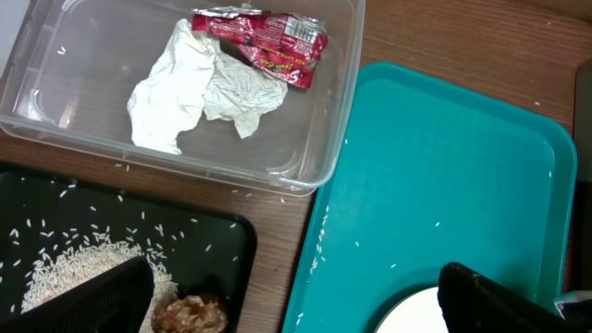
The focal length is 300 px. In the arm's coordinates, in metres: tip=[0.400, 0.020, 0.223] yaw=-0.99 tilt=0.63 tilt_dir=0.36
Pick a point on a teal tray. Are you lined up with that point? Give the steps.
Teal tray: at (449, 190)
Going straight down, the gripper lands at: (260, 231)
Offset right in the picture ~ 0.219 m
Offset up in the picture ~ 0.048 m
Picture right, in the arm's axes = (cos(yaw), sin(yaw)) = (cos(-0.99), sin(-0.99)) = (0.549, -0.836)
Picture up, in the arm's axes = (-sin(yaw), cos(yaw)) = (0.836, 0.549)
Move = offset right * picture right + offset up * picture up = 0.219 * (0.549, -0.836) + 0.048 * (0.836, 0.549) = (0.160, -0.157) m
Goal = tip + move = (0.400, 0.020) + (0.160, -0.157) = (0.560, -0.137) m
Distance to move = sqrt(0.160**2 + (-0.157)**2) = 0.224 m
Lined up (within 0.02 m)? 0.224 >= 0.02, so no
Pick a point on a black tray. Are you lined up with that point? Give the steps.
Black tray: at (208, 273)
Going straight down, the gripper lands at: (260, 231)
Offset right in the picture ~ -0.051 m
Offset up in the picture ~ -0.042 m
Picture right, in the arm's axes = (cos(yaw), sin(yaw)) = (cos(-0.99), sin(-0.99)) = (0.549, -0.836)
Picture up, in the arm's axes = (-sin(yaw), cos(yaw)) = (0.836, 0.549)
Move = offset right * picture right + offset up * picture up = -0.051 * (0.549, -0.836) + (-0.042) * (0.836, 0.549) = (-0.063, 0.020) m
Goal = tip + move = (0.400, 0.020) + (-0.063, 0.020) = (0.337, 0.040) m
Distance to move = sqrt((-0.063)**2 + 0.020**2) = 0.066 m
Lined up (within 0.02 m)? 0.066 >= 0.02, so no
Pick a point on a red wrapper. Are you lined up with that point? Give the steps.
Red wrapper: at (280, 40)
Going straight down, the gripper lands at: (260, 231)
Offset right in the picture ~ 0.014 m
Offset up in the picture ~ 0.199 m
Picture right, in the arm's axes = (cos(yaw), sin(yaw)) = (cos(-0.99), sin(-0.99)) = (0.549, -0.836)
Picture up, in the arm's axes = (-sin(yaw), cos(yaw)) = (0.836, 0.549)
Move = offset right * picture right + offset up * picture up = 0.014 * (0.549, -0.836) + 0.199 * (0.836, 0.549) = (0.174, 0.098) m
Goal = tip + move = (0.400, 0.020) + (0.174, 0.098) = (0.574, 0.118) m
Distance to move = sqrt(0.174**2 + 0.098**2) = 0.200 m
Lined up (within 0.02 m)? 0.200 >= 0.02, so no
